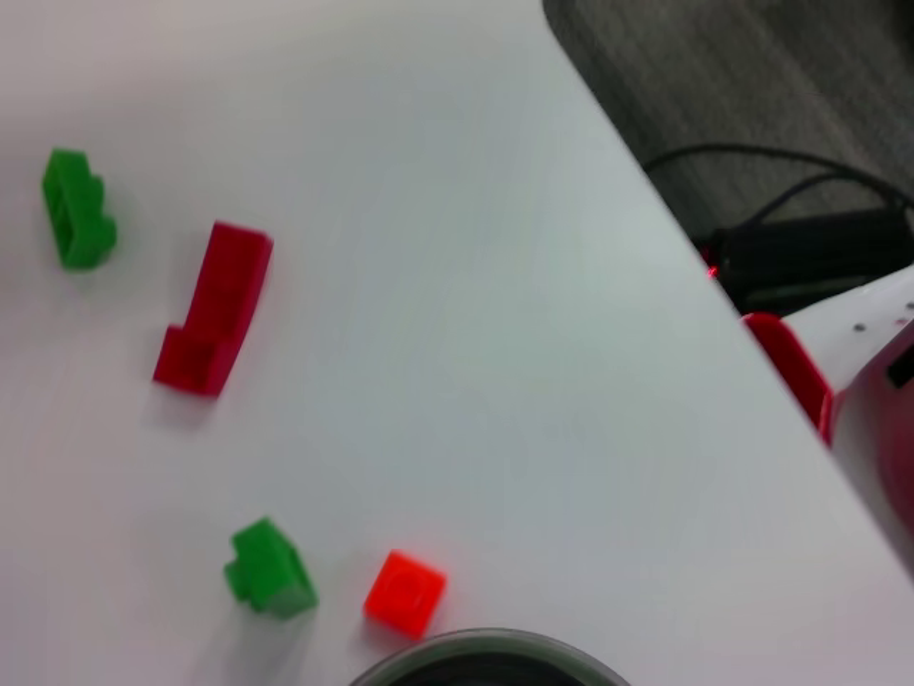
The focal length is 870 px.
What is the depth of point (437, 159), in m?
0.27
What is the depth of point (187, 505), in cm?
22.1
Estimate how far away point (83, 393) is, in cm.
23.4
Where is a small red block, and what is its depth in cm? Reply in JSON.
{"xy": [404, 596], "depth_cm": 20.2}
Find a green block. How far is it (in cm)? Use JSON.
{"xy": [74, 193], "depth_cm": 24.3}
